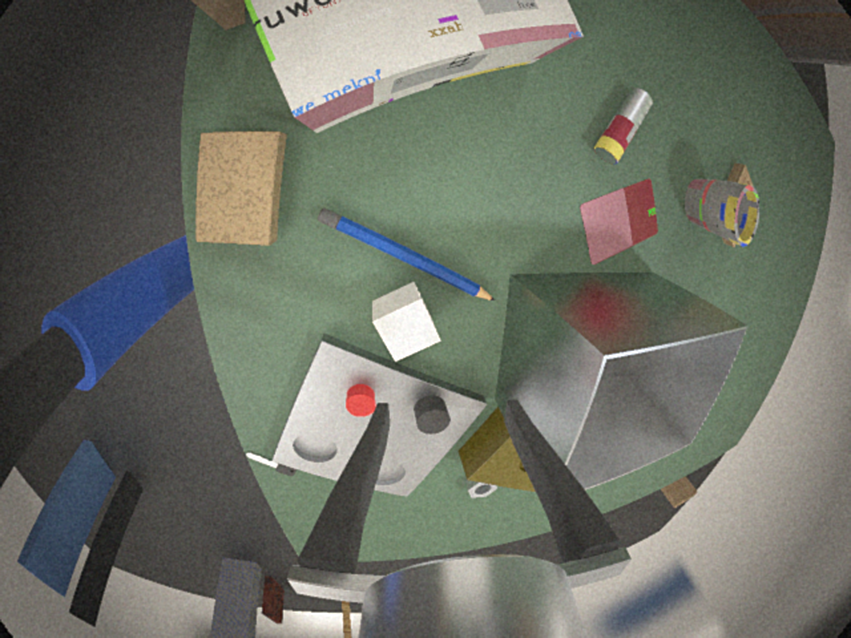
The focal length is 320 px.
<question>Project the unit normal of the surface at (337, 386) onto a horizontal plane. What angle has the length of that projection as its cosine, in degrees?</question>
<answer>90</answer>
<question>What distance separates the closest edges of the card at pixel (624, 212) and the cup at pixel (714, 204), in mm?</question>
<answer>47</answer>
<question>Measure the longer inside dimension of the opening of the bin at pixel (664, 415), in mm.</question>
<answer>157</answer>
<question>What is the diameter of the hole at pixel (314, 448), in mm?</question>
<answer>41</answer>
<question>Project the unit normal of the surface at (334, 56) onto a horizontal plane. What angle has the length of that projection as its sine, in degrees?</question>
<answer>0</answer>
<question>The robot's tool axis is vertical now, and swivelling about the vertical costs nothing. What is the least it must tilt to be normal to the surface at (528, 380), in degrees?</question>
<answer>90</answer>
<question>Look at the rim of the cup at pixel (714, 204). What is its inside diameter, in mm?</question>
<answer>48</answer>
